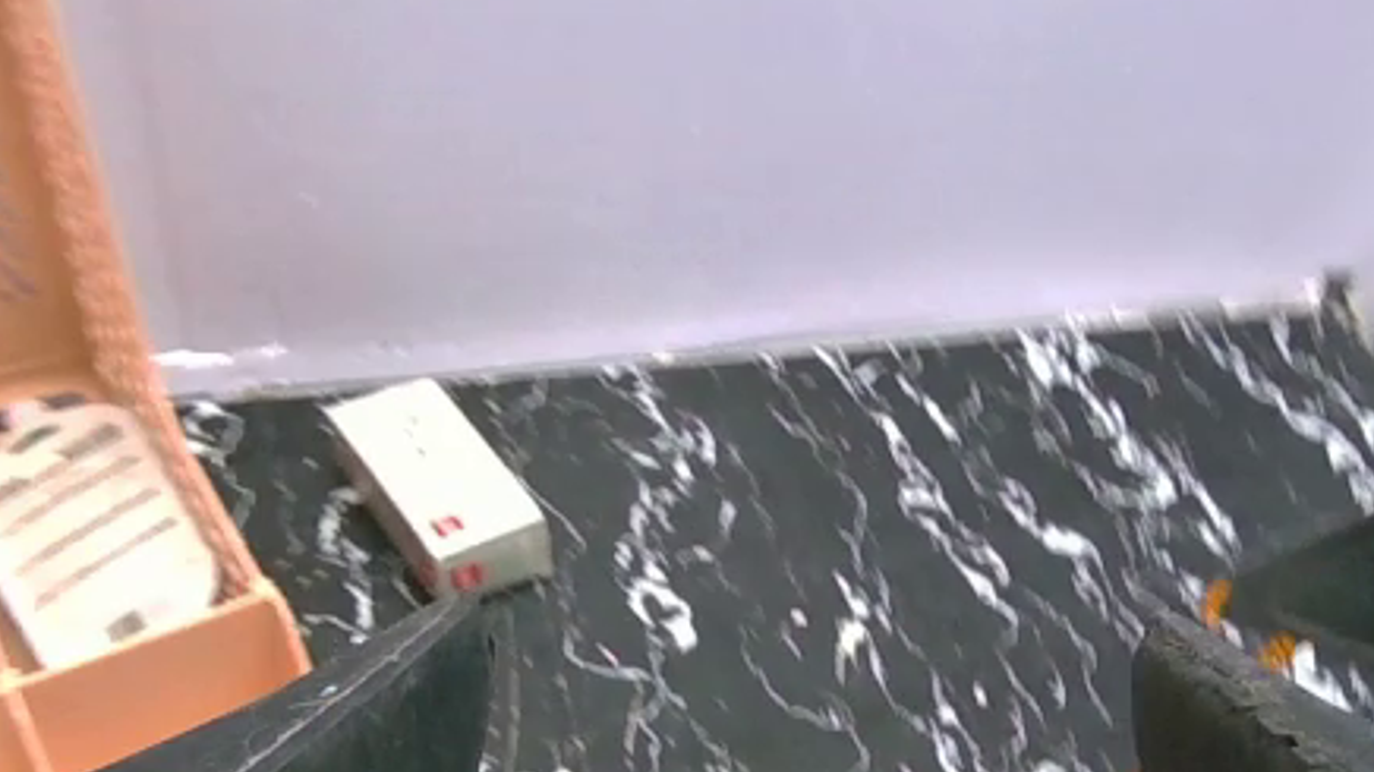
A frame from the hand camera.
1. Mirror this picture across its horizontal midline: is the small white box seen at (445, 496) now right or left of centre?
left
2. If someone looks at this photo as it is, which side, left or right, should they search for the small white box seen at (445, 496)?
left
